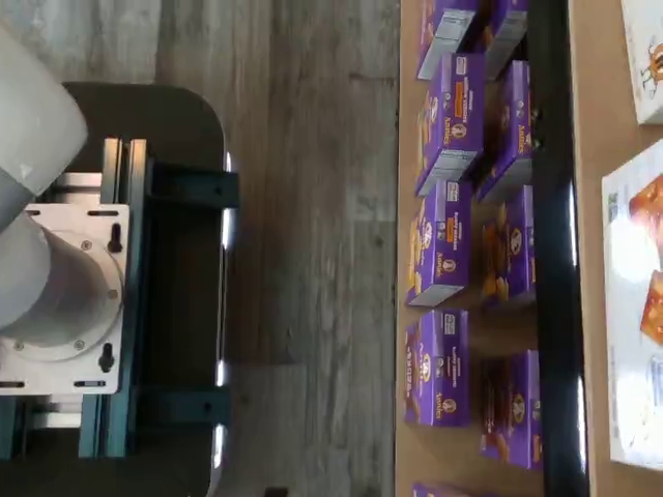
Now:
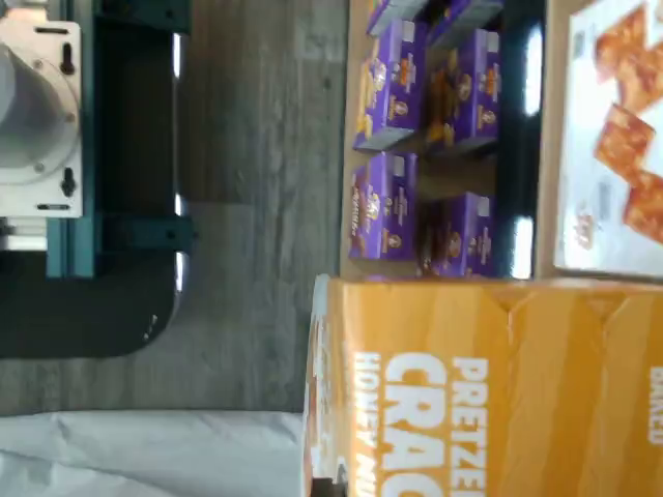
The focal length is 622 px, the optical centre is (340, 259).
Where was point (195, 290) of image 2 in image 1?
[242, 460]
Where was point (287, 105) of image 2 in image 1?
[338, 264]
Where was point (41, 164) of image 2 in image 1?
[81, 340]
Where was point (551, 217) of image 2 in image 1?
[602, 398]
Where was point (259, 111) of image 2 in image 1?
[311, 271]
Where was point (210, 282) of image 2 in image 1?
[260, 450]
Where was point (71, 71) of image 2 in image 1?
[119, 250]
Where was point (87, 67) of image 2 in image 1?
[134, 245]
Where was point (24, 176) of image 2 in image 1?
[63, 354]
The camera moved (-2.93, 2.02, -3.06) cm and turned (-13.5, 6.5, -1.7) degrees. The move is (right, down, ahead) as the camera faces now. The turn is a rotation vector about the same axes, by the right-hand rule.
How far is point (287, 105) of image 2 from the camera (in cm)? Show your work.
Match in image 1: (338, 264)
Lens distortion: small
With the camera's turn undone = (338, 264) rotated by (13.5, -6.5, 1.7) degrees = (268, 113)
Disparity in x = 268 - 287 = -19 px
Pixels from centre = 268 - 340 = -72 px
Depth = (focal length · move right - pixels from centre · move ahead) / disparity = (622 · (-2.93) - (-72) · (-3.06)) / (-19) = (-1822.46 - 220.32) / (-19) = -2042.78 / (-19) = 107.5 cm
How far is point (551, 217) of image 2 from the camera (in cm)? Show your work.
Match in image 1: (602, 398)
Lens distortion: small
With the camera's turn undone = (602, 398) rotated by (13.5, -6.5, 1.7) degrees = (515, 253)
Disparity in x = 515 - 551 = -36 px
Pixels from centre = 515 - 340 = 175 px
Depth = (focal length · move right - pixels from centre · move ahead) / disparity = (622 · (-2.93) - 175 · (-3.06)) / (-36) = (-1822.46 - (-535.5)) / (-36) = -1286.96 / (-36) = 35.7 cm
